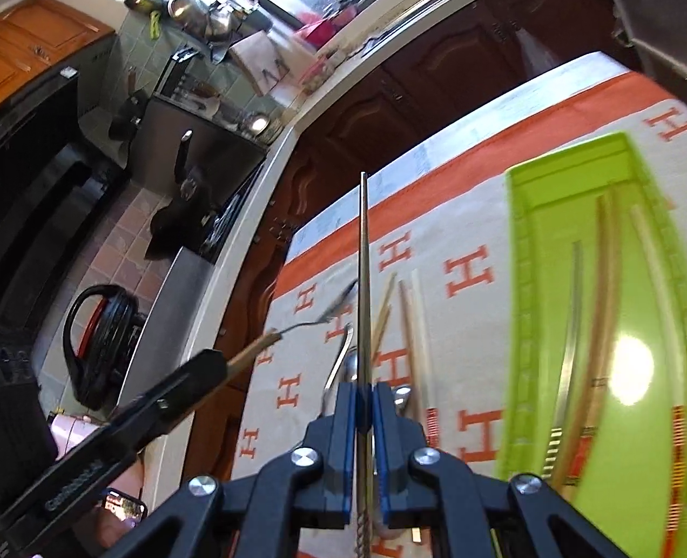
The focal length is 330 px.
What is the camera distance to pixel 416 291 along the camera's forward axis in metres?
0.33

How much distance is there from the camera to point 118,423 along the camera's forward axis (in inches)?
3.89

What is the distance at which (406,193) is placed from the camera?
438 mm

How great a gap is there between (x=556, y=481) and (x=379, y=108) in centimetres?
100.6

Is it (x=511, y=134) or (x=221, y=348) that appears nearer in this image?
(x=511, y=134)

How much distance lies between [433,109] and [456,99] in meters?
0.08

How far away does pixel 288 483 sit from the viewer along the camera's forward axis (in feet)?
0.22

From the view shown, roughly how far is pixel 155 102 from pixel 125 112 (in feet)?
0.96

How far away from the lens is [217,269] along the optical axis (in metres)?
0.65

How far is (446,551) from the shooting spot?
0.05 metres

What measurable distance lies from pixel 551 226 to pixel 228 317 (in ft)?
1.85

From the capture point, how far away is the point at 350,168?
3.623ft

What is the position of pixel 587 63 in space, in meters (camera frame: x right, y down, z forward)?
(0.325, -0.310, 0.287)

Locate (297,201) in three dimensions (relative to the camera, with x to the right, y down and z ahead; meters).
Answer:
(-0.129, -0.216, 0.894)

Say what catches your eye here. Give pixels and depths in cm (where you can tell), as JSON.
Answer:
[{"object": "metal chopstick", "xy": [364, 257]}, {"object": "green tray", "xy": [524, 311], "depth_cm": 18.5}]

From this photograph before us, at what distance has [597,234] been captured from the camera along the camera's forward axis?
0.20 m

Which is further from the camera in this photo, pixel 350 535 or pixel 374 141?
pixel 374 141

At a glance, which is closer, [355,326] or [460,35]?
[355,326]
